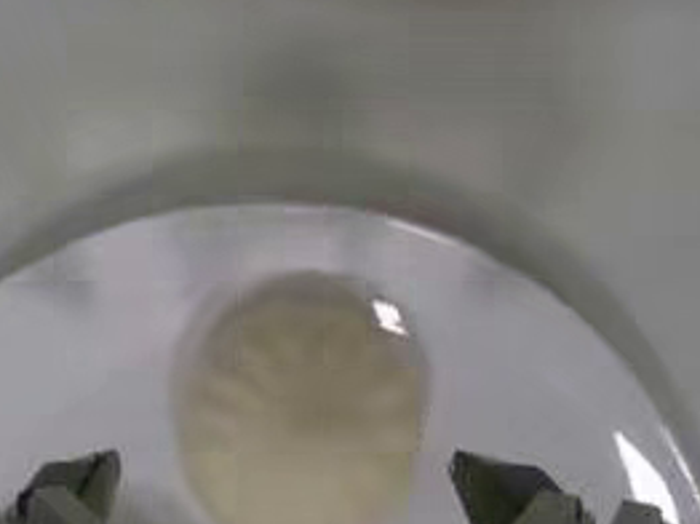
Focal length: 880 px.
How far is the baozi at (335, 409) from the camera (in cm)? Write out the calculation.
Actual size ≈ 8.3 cm
Opposite edges: (175, 409), (426, 409)
Size in the image = 426 - 175 = 251 px
Depth = focal length * actual size / size in the image = 880 * 8.3 / 251 = 29.1 cm
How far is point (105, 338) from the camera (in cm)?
27.4
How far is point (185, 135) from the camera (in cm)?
29.7
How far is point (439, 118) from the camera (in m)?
0.307
